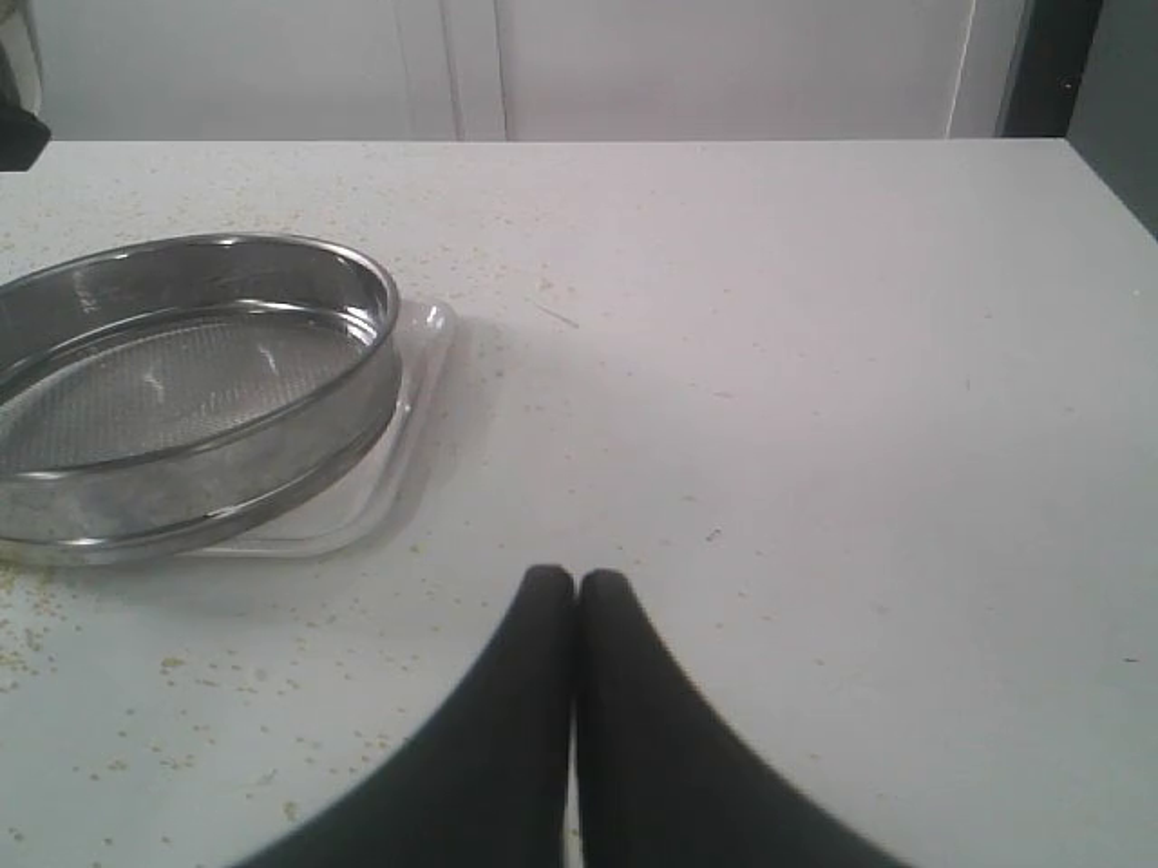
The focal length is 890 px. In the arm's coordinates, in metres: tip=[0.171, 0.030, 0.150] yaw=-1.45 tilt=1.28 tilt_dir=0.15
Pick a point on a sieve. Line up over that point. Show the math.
Sieve: pixel (183, 387)
Going straight down, the gripper lands: below the picture
Gap right in the picture: about -0.208 m
Gap up in the picture: about 0.284 m
Picture right, in the arm's axes = (cos(yaw), sin(yaw)) = (cos(-1.45), sin(-1.45)) = (0.121, -0.993)
Picture up, in the arm's axes = (-sin(yaw), cos(yaw)) = (0.993, 0.121)
Move = gap right * picture right + gap up * picture up = -0.208 * (0.121, -0.993) + 0.284 * (0.993, 0.121) = (0.257, 0.241) m
New position = tip + move = (0.171, 0.030) + (0.257, 0.241) = (0.428, 0.271) m
Distance to move = sqrt(0.257^2 + 0.241^2) = 0.352 m
Lined up already (within 0.02 m)? 0.352 >= 0.02, so no
